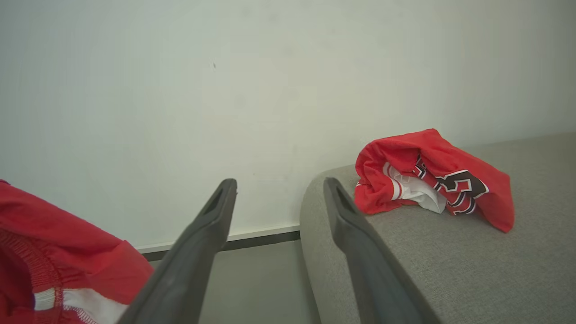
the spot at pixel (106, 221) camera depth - 66 centimetres
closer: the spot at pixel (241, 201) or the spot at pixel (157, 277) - the spot at pixel (157, 277)
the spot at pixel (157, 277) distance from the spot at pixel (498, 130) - 93 centimetres
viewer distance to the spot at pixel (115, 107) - 54 centimetres
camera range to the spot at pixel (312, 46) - 52 centimetres
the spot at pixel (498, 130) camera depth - 66 centimetres
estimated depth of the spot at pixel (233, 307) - 58 centimetres
